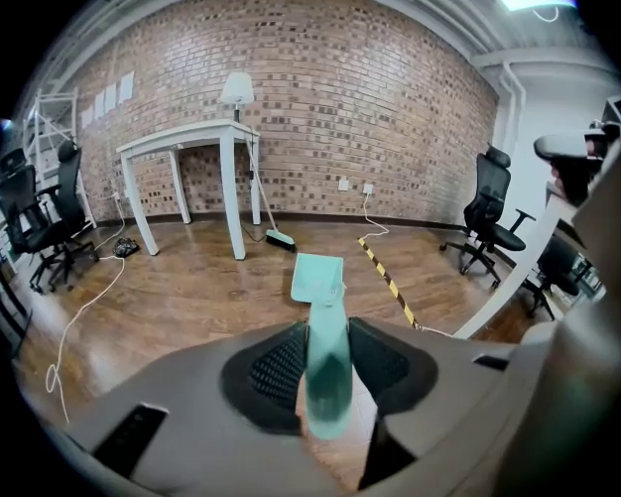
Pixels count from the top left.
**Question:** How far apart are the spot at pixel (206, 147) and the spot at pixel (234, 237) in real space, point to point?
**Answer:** 85.2 cm

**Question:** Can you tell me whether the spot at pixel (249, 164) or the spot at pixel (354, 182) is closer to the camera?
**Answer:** the spot at pixel (249, 164)

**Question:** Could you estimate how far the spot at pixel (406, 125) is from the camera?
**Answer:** 95.5 cm

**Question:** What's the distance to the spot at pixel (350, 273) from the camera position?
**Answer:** 86.9 cm

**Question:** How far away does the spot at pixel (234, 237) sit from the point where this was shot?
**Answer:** 81.4 cm

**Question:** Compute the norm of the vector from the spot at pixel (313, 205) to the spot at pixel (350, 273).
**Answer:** 74.8 cm

